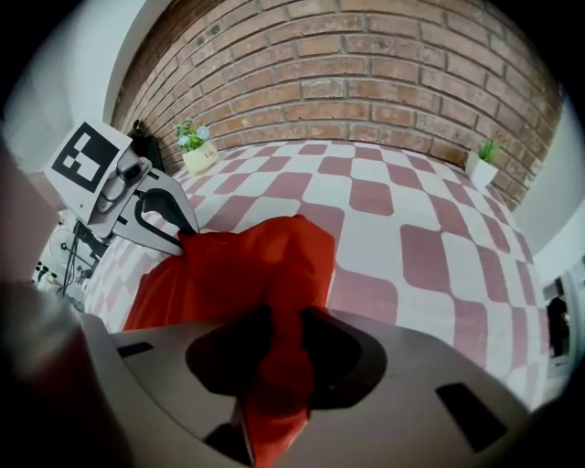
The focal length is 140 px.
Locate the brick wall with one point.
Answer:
(366, 74)

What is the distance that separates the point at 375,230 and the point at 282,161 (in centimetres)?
26.7

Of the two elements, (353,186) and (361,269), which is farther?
(353,186)

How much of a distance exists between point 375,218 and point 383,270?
0.223ft

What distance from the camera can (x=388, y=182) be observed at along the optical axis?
7.27 inches

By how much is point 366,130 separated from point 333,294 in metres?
0.431

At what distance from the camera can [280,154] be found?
0.341m

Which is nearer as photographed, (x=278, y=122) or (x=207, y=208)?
(x=207, y=208)

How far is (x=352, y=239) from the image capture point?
0.153 metres

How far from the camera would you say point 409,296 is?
0.102 meters

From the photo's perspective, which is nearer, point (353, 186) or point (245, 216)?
point (353, 186)

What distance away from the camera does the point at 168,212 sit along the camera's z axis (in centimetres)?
15.6

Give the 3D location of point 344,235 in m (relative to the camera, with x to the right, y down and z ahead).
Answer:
(0.066, -0.004, 0.158)

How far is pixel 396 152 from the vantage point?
22.6 centimetres

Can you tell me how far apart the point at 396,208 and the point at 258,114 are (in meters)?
0.482

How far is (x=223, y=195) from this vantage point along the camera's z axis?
297 mm

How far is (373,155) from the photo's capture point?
9.21 inches

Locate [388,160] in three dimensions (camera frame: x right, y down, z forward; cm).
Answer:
(19.5, -15.4, 21.6)
